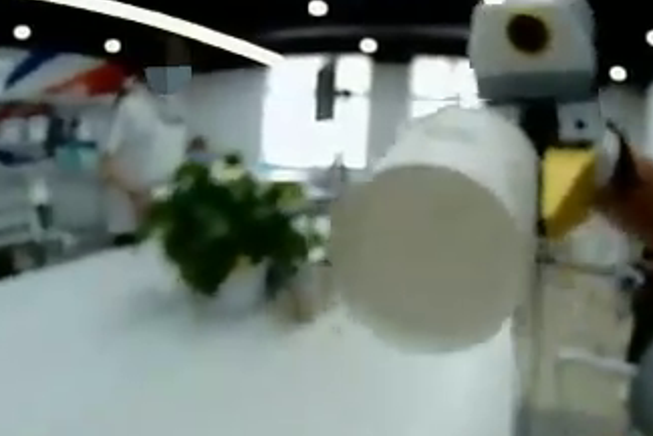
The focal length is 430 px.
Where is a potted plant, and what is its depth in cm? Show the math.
Pixel: (228, 221)
Endpoints: (186, 286), (269, 181)
Apparent size = √((269 - 186)² + (286 - 181)²) = 134 px
Actual size ≈ 26.3 cm
Distance = focal length · actual size / apparent size = 430 · 26.3 / 134 = 84.4 cm
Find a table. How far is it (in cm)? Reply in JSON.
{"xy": [5, 384], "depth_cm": 54.0}
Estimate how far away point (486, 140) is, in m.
0.120
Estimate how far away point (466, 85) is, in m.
4.829
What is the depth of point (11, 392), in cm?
52.4
